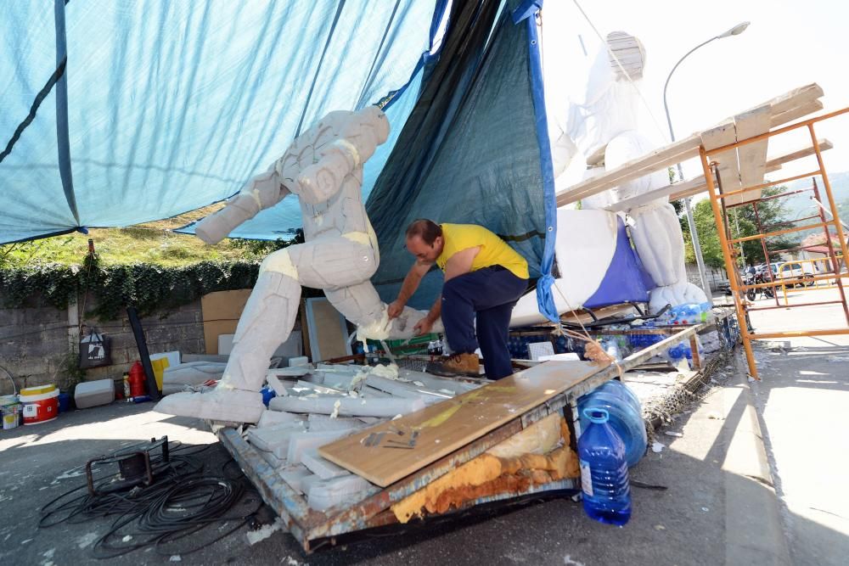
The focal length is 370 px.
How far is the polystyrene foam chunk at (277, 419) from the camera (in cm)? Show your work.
Endpoints: (256, 425), (302, 417)
Real size ≈ 25.1 cm
Size in the image = √((302 − 256)² + (425 − 417)²) = 47 px
Distance from the camera = focal length × real size / size in the image = 370 × 25.1 / 47 = 197.6 cm
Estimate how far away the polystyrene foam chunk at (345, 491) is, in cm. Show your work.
Endpoints: (308, 505), (376, 487)
Real size ≈ 19.1 cm
Size in the image = √((376 − 308)² + (505 − 487)²) = 70 px
Distance from the camera = focal length × real size / size in the image = 370 × 19.1 / 70 = 101.0 cm
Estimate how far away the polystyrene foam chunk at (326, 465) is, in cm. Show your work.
Endpoints: (302, 456), (350, 474)
Real size ≈ 16.8 cm
Size in the image = √((350 − 302)² + (474 − 456)²) = 51 px
Distance from the camera = focal length × real size / size in the image = 370 × 16.8 / 51 = 121.9 cm
